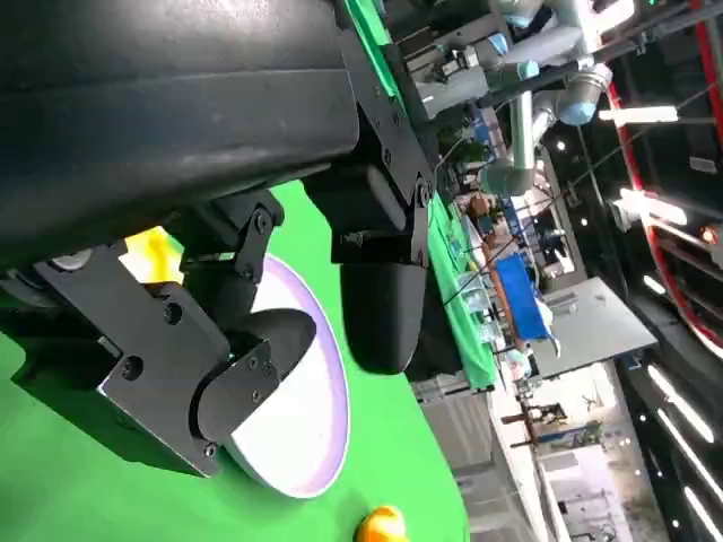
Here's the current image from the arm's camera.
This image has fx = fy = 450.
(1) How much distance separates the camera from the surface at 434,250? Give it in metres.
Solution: Judging by eye, the surface at 434,250 is 1.11 m from the camera.
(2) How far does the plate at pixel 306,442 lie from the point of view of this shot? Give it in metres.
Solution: The plate at pixel 306,442 appears at a camera distance of 0.37 m.
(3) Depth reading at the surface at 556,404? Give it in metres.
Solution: In camera coordinates, the surface at 556,404 has a depth of 4.77 m.
